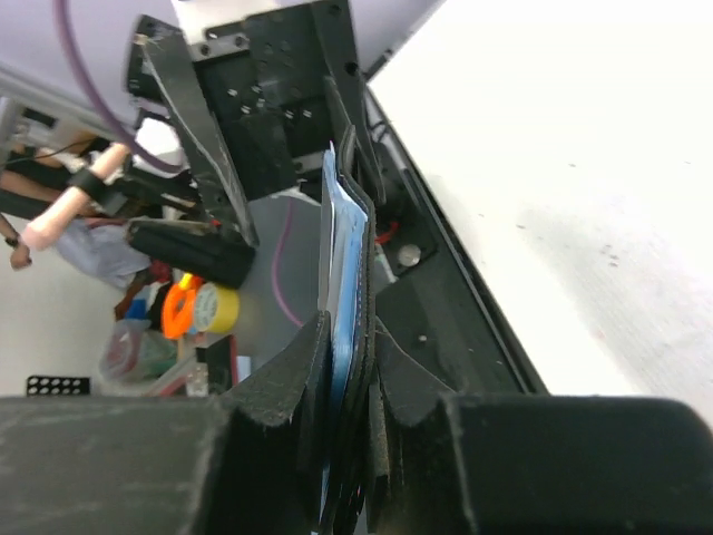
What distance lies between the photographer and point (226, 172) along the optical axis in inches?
8.59

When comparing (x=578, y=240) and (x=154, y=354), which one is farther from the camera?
(x=154, y=354)

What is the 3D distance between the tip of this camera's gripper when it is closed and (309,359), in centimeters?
5.1

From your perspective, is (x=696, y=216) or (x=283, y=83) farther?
(x=696, y=216)

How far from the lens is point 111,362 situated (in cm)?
226.8

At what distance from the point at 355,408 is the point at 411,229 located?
476mm

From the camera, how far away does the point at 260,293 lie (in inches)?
29.91

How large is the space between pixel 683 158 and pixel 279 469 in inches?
18.44

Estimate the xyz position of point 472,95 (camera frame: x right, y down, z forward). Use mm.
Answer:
(151, -217, 555)

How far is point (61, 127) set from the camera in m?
0.786

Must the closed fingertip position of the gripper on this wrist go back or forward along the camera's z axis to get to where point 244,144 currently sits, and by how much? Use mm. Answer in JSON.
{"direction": "forward", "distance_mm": 114}

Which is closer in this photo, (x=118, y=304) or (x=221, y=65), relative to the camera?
(x=221, y=65)

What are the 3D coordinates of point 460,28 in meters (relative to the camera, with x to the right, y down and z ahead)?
(0.145, -0.324, 0.593)

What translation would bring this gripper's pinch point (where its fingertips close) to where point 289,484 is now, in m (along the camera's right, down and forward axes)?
(-0.006, 0.011, -0.090)

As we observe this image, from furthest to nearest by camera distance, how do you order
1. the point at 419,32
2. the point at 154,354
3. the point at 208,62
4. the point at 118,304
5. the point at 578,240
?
the point at 118,304, the point at 154,354, the point at 419,32, the point at 578,240, the point at 208,62

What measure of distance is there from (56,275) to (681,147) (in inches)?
110.27

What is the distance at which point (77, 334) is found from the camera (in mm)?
2300

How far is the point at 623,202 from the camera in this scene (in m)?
0.414

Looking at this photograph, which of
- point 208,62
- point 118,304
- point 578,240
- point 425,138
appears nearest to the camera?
point 208,62

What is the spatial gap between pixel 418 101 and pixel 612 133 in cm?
26.6

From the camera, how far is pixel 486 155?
52.4 cm

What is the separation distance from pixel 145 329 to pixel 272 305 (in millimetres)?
1849

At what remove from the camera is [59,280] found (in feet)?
7.876

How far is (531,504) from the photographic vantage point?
0.029 meters

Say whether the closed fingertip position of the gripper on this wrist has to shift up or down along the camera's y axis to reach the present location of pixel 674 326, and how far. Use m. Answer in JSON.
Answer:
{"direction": "down", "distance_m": 0.032}

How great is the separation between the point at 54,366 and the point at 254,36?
242.3 cm

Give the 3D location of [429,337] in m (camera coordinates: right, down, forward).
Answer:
(0.089, 0.084, 0.519)
